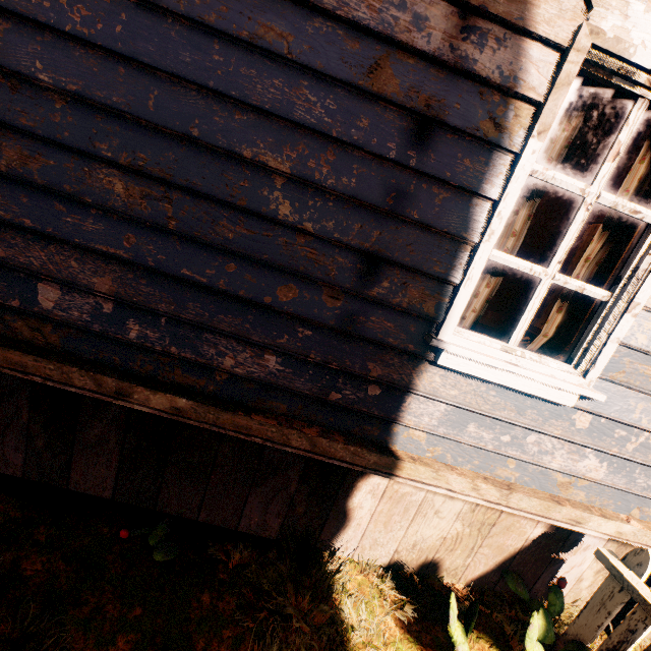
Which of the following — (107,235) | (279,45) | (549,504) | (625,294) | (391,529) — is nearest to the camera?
(279,45)

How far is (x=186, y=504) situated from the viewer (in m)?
2.21

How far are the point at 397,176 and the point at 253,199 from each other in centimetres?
69

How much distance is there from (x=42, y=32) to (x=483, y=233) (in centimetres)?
212

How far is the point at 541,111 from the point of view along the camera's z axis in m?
1.43

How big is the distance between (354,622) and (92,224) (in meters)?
2.70

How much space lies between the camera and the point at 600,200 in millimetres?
1627

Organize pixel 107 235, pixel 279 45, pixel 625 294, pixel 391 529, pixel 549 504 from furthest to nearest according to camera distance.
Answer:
pixel 391 529
pixel 549 504
pixel 625 294
pixel 107 235
pixel 279 45

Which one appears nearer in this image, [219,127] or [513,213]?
[219,127]

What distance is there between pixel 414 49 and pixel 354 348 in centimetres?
138

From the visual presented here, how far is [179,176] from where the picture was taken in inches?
59.6

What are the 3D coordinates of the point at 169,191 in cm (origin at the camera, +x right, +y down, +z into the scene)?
(-74, -63, 154)

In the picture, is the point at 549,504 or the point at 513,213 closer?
the point at 513,213

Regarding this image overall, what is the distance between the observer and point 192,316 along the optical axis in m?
1.71

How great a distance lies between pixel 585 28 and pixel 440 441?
81.2 inches

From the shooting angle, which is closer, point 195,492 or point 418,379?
point 418,379

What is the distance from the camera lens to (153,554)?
6.58 feet

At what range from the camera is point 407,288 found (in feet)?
5.54

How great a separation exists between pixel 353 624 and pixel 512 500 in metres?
1.23

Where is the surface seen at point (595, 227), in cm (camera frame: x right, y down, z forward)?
(322, -117, 388)

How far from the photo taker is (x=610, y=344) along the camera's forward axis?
1.75 metres

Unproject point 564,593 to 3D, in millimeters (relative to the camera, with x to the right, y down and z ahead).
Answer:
(1842, 2070, 2514)

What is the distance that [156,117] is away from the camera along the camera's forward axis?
4.73 feet
